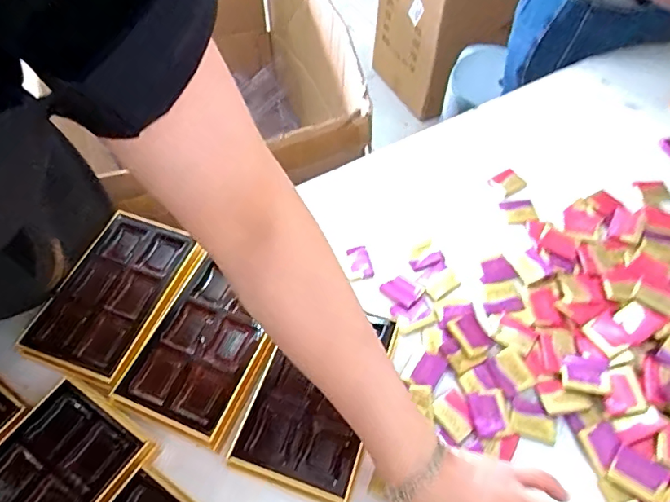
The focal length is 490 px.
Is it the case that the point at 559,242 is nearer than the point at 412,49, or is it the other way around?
the point at 559,242

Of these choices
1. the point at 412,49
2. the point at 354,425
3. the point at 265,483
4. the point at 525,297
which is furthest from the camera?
the point at 412,49

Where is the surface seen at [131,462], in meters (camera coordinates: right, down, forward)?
(-0.163, 0.169, 0.393)

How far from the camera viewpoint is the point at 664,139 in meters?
0.648

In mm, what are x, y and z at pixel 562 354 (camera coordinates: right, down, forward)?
(218, 99, 469)

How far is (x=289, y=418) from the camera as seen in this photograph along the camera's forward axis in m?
0.412

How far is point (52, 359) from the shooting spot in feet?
1.434

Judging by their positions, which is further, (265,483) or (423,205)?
(423,205)

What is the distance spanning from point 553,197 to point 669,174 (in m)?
0.159

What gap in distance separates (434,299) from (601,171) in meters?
0.285

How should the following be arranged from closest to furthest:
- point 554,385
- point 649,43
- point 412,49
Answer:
point 554,385 < point 649,43 < point 412,49

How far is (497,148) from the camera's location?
62.6 cm

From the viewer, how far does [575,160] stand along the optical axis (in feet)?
2.009

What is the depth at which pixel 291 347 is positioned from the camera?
0.352 metres

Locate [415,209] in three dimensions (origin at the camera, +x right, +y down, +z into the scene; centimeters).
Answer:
(9.4, -4.9, 57.7)

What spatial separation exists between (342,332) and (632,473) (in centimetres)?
28.4

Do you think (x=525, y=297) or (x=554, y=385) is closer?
(x=554, y=385)

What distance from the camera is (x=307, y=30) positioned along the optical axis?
1.017m

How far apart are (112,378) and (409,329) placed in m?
0.279

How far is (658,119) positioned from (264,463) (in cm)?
67.4

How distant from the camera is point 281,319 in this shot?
0.343 metres

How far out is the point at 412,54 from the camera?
1.729 m

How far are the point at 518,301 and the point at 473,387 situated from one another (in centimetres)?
11.1
